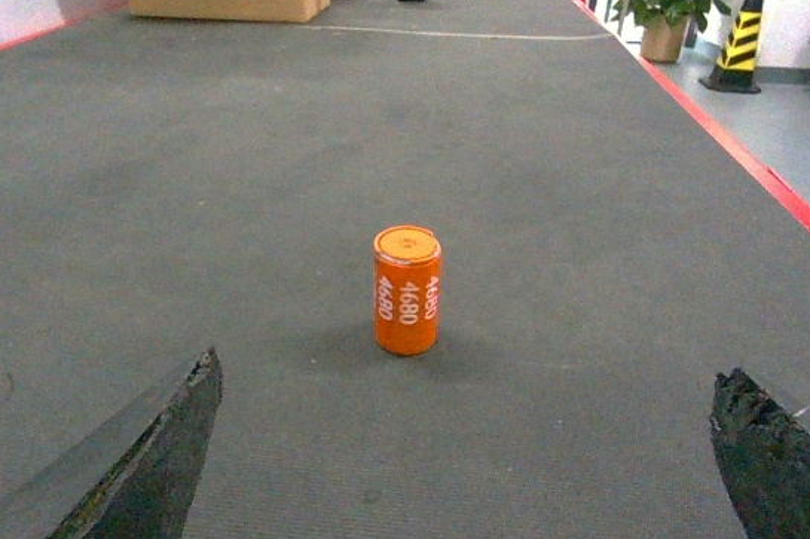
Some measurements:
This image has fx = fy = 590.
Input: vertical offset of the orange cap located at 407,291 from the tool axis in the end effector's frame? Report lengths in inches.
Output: 6.3 down
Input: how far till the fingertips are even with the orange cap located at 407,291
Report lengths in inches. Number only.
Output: 9.5
